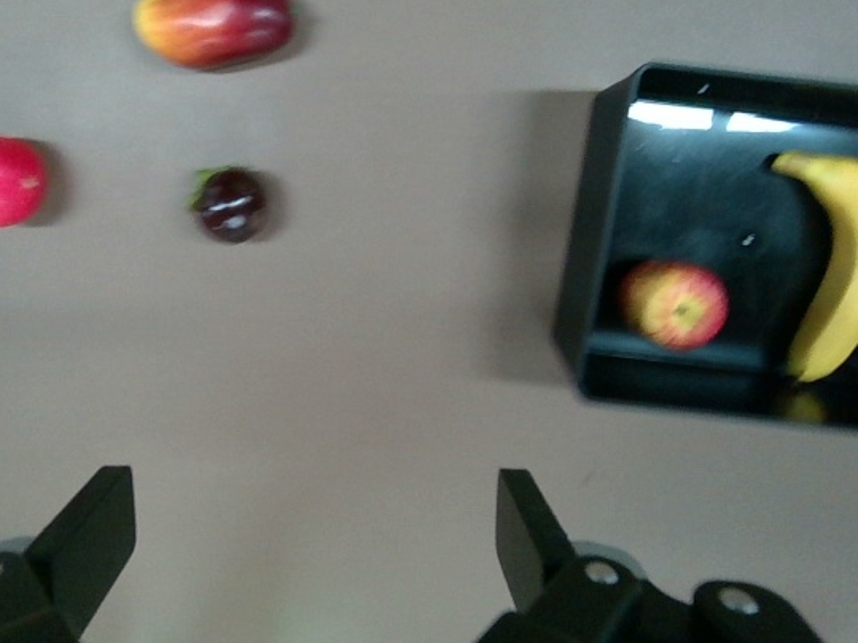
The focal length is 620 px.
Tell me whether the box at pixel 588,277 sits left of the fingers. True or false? False
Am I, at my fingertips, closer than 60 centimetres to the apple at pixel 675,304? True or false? True
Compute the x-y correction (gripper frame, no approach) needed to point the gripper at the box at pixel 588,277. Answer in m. right by 0.183; up by 0.029
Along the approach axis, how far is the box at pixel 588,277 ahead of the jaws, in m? 0.296
